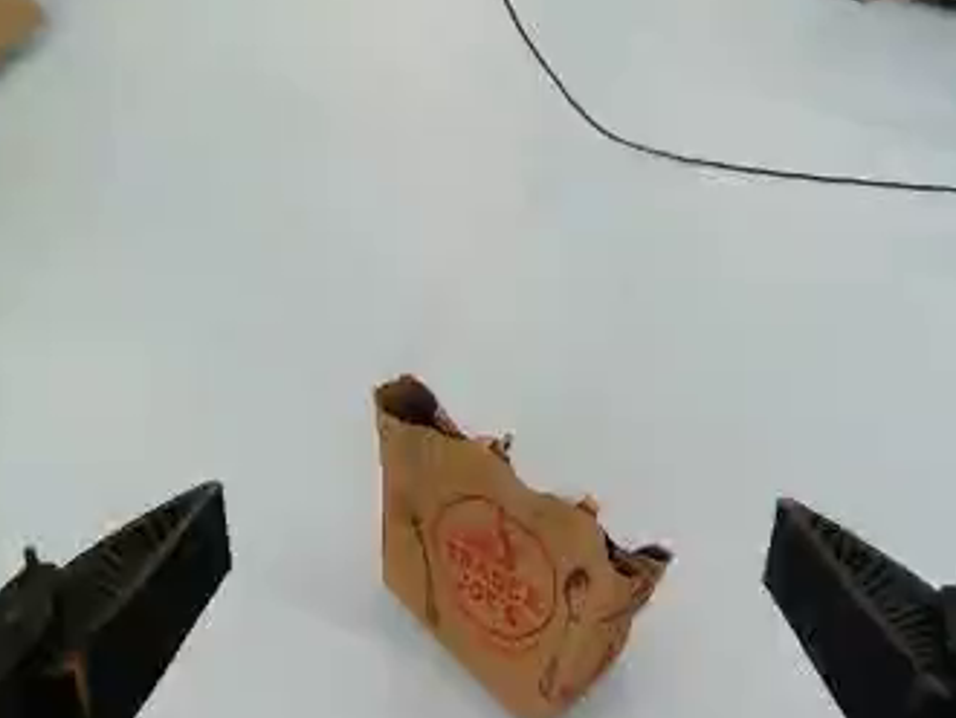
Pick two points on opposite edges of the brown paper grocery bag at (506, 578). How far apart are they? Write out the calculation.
Real span ≈ 32.1 cm
Edges: (383, 493), (614, 653)
Span in the image = √((614 - 383)² + (653 - 493)²) = 281 px
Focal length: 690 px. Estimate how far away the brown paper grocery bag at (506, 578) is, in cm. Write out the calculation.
Depth = focal length · real span / span in the image = 690 · 32.1 / 281 = 78.8 cm
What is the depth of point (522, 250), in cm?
144.1
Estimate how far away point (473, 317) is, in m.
1.322
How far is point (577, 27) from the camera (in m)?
2.069
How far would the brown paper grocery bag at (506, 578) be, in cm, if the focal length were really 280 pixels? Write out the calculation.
Depth = focal length · real span / span in the image = 280 · 32.1 / 281 = 32.0 cm
